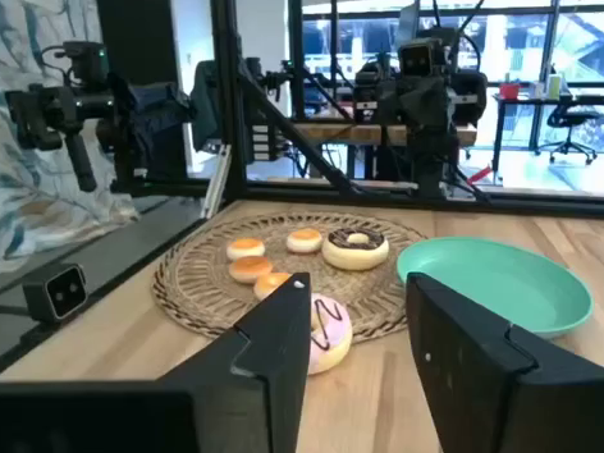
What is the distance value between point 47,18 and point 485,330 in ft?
9.689

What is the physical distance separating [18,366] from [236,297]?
20.1 centimetres

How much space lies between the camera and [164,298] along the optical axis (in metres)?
0.472

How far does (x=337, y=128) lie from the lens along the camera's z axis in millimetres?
1780

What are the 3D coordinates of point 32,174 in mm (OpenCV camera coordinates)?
(-1563, -301, 2505)

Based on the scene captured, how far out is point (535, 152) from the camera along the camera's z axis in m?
4.199

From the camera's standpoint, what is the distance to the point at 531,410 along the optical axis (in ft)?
0.170

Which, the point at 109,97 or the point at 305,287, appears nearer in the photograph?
the point at 305,287

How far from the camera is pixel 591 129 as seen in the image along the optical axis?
3937 millimetres

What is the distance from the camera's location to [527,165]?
409.1 centimetres

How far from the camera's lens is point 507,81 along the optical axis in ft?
13.461

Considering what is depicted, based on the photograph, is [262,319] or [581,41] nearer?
[262,319]

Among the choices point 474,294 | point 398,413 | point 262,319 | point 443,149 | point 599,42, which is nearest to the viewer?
point 262,319

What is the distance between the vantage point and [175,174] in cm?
91.9

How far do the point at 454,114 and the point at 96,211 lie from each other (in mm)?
2870

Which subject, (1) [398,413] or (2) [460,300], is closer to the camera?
(2) [460,300]

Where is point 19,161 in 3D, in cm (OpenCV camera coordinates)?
(-158.4, -36.3, 242.5)

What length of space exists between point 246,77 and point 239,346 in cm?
73.3

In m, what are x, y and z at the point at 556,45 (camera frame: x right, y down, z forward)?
(2.507, -1.787, 3.931)

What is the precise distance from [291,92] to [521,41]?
296.5 centimetres

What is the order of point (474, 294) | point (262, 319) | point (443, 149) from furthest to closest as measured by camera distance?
point (443, 149), point (474, 294), point (262, 319)

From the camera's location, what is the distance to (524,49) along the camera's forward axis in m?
4.016

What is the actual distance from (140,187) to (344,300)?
575 mm
